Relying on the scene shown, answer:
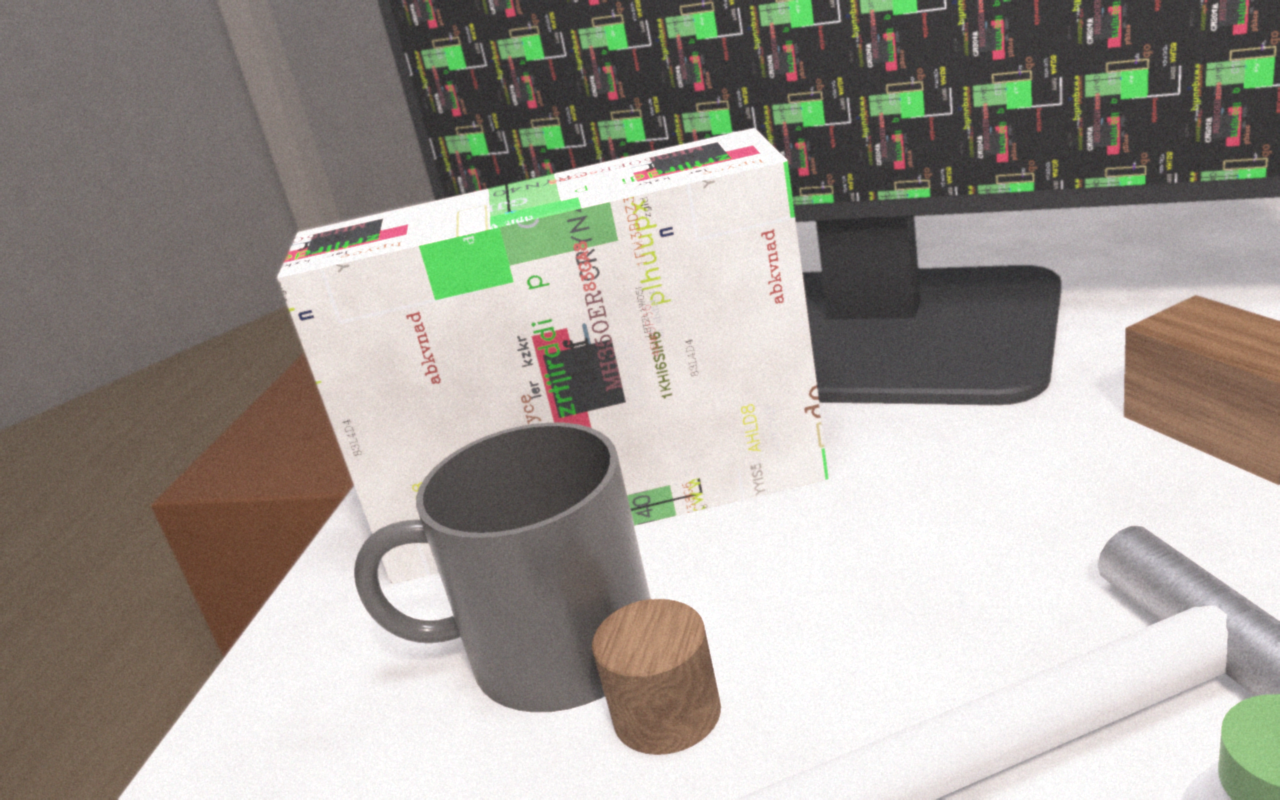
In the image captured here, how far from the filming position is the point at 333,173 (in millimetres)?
3603

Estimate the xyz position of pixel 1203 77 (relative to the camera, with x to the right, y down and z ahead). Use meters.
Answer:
(0.282, -0.161, 0.550)

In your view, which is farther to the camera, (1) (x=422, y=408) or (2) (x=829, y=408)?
(2) (x=829, y=408)

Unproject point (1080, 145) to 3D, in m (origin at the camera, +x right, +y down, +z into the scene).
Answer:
(0.235, -0.136, 0.587)

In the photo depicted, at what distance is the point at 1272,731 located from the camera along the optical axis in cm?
25.7

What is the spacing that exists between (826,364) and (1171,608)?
27.4 centimetres

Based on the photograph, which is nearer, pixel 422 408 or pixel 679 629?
pixel 679 629

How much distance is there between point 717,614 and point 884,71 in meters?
0.315

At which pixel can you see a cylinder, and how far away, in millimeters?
[657,676], 401 millimeters

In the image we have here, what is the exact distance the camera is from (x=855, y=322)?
69.3 centimetres

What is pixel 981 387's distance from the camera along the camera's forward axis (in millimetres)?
594

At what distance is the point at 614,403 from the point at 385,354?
0.357 ft

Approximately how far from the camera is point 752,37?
24.42 inches

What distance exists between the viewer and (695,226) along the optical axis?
0.492 m

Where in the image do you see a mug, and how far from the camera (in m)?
[524, 574], 0.419 m

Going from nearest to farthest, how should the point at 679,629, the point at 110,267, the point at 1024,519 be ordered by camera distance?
the point at 679,629 → the point at 1024,519 → the point at 110,267

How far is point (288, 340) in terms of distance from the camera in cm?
332.6

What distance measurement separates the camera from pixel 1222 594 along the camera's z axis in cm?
40.1

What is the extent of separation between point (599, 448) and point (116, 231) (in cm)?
317.4
